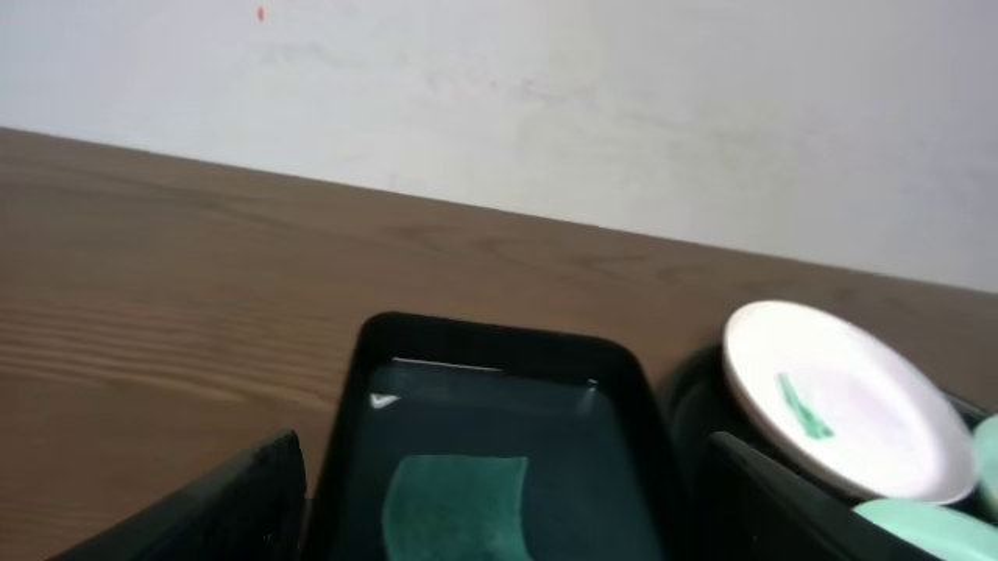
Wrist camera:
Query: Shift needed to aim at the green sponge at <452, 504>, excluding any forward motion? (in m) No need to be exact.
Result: 0.02 to the left, then 0.13 down
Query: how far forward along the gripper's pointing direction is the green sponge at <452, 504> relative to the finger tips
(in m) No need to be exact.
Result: 0.10
